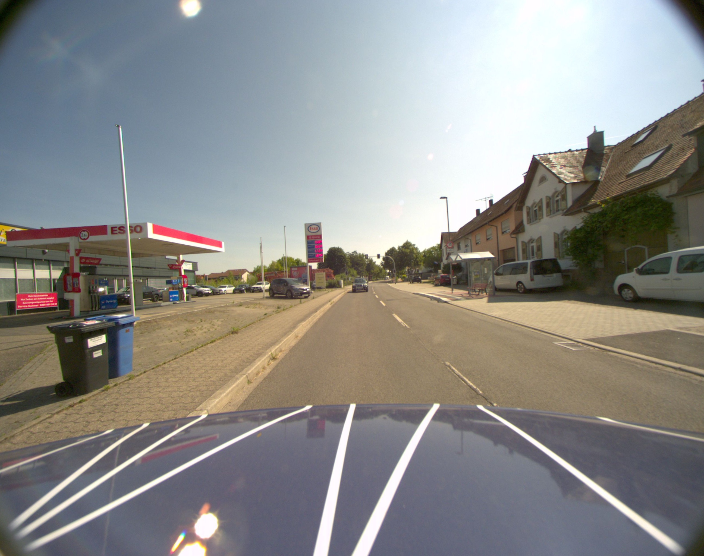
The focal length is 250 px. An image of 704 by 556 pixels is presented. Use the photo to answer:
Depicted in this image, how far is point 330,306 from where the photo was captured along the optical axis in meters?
14.9

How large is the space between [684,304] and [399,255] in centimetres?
6858

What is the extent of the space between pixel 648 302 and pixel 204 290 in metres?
37.6

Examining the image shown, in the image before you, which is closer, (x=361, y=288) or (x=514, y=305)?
(x=514, y=305)

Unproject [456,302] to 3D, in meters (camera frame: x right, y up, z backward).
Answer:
(5.62, -1.18, -13.42)

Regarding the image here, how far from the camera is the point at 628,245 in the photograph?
10.7 meters

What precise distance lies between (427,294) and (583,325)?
11.5m

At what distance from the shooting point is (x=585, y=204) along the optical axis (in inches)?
530

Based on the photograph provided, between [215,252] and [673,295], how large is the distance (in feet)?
81.3

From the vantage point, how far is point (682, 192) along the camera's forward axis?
29.8ft

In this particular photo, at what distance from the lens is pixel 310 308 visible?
43.8 feet

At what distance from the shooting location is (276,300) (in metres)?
18.1

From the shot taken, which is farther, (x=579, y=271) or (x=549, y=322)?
(x=579, y=271)

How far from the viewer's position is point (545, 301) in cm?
1118

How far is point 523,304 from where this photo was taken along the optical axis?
1092cm

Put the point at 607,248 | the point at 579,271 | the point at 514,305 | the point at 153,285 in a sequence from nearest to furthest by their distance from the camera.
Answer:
the point at 514,305 < the point at 607,248 < the point at 579,271 < the point at 153,285

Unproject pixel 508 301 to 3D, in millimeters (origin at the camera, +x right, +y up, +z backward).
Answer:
(7607, -1019, -12099)

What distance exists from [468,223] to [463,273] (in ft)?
38.8

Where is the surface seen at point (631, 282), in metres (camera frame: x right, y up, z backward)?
(9.98, -0.08, -8.85)

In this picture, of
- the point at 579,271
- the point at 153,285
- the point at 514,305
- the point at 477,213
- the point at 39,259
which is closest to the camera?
the point at 514,305

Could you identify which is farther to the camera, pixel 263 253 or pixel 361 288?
pixel 361 288

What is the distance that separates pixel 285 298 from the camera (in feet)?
64.4

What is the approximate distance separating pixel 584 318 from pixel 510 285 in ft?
30.2
